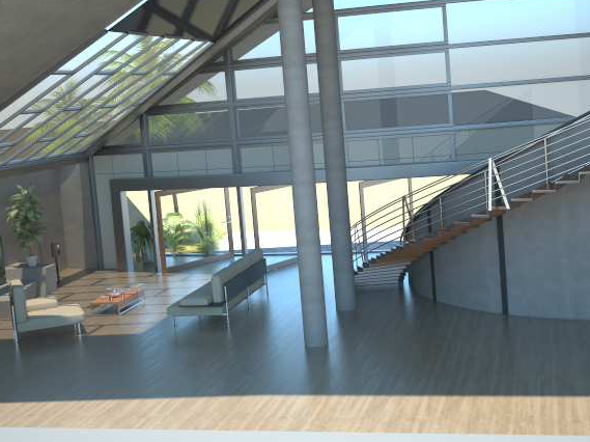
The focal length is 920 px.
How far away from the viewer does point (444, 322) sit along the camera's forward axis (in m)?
15.4

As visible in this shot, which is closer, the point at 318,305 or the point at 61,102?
the point at 318,305

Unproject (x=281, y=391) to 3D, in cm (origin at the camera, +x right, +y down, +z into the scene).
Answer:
(-18, 230, 1256)

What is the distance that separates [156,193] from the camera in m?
21.7

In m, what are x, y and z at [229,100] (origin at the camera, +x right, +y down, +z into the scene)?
(-1.50, -2.78, 21.06)

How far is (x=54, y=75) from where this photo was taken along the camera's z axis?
15.3m

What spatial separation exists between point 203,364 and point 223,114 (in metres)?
8.48

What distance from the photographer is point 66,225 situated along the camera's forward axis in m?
23.6

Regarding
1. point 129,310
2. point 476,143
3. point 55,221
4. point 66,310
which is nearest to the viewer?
point 66,310

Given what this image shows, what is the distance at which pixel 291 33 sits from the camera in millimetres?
13943

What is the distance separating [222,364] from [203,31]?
726 centimetres

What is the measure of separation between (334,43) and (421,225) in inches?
148

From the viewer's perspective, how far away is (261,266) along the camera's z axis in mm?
18466

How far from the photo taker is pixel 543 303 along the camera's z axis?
15103 millimetres

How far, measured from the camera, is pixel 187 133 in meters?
21.7

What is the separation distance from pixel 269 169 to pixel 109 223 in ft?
15.3

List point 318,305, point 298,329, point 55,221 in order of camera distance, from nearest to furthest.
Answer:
1. point 318,305
2. point 298,329
3. point 55,221

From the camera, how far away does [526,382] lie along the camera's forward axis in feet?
39.6

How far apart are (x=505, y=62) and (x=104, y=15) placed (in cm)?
923

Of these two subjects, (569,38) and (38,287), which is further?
(38,287)

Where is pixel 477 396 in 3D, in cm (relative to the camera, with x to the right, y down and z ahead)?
(230, 221, 1169)

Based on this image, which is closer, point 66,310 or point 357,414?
point 357,414

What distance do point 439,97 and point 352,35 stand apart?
92.1 inches
